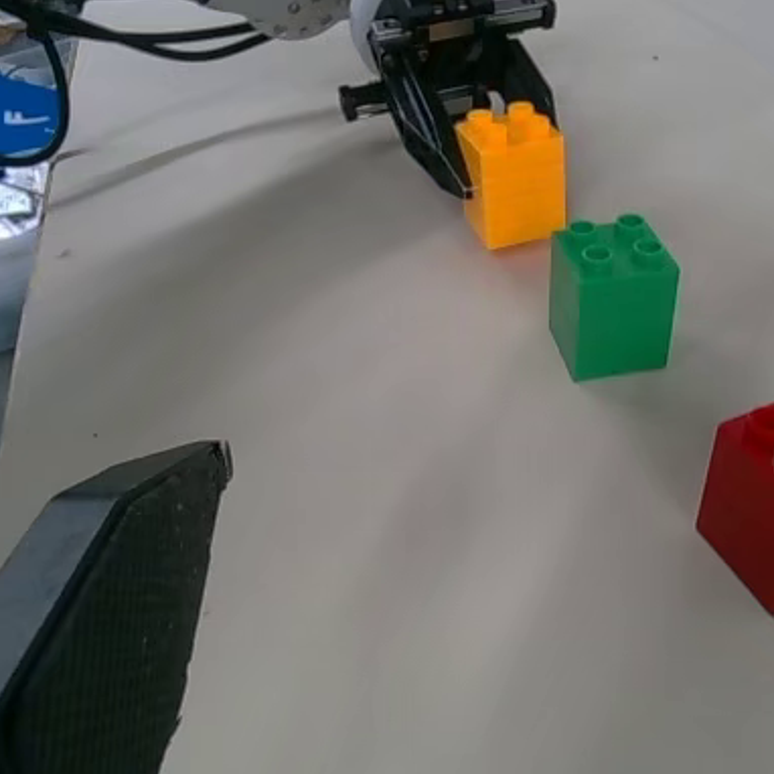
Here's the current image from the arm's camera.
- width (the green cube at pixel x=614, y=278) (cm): 4.0
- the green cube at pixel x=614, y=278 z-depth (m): 0.232
